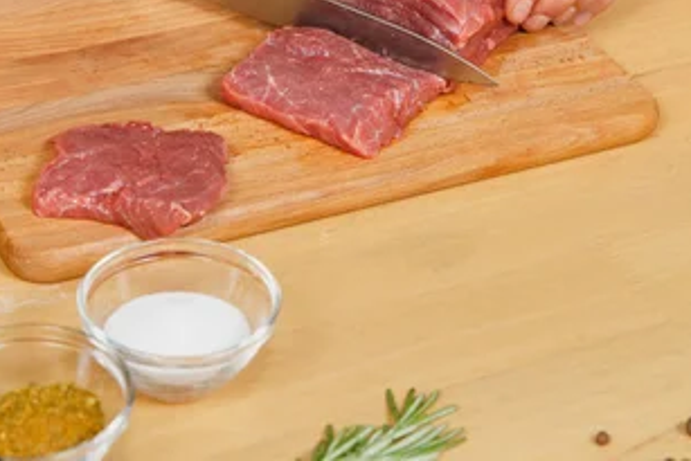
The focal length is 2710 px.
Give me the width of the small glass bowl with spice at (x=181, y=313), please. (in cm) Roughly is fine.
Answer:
around 8 cm
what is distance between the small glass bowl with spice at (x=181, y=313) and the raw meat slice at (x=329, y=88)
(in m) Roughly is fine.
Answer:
around 0.18 m
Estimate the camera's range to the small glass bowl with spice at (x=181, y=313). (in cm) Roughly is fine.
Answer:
around 114 cm
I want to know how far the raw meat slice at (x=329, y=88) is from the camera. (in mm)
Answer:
around 1279 mm
